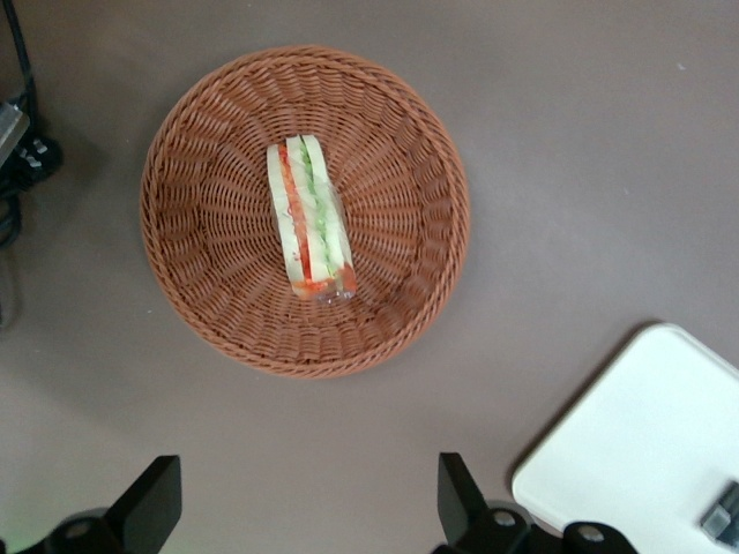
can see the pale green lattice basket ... no
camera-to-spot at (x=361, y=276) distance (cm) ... 44.8
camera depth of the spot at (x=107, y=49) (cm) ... 41.3
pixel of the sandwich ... (x=310, y=216)
